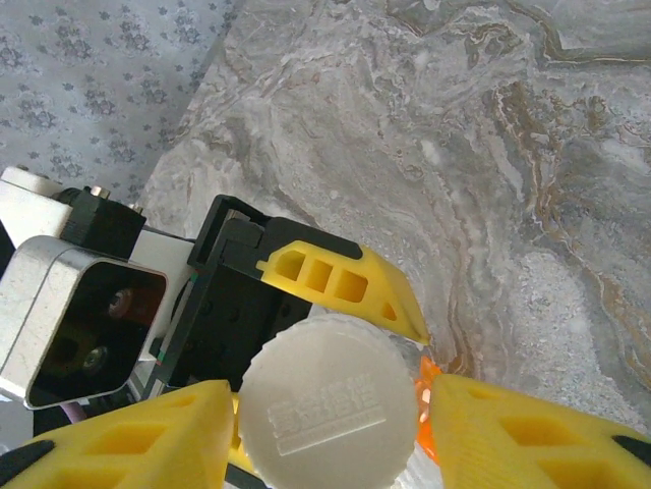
How far is the surface at (427, 229) to the surface at (108, 441) in centimeters? Number only.
34.0
Distance of the surface at (427, 229) from the lens in centimeters? Number only.
37.7
Compute the depth of the surface at (442, 21) in camera coordinates. In centimeters, please. Number only.
42.1
Need to know how much deeper the surface at (67, 195) is than the surface at (108, 441). In centimeters, please. Number only.
5.3
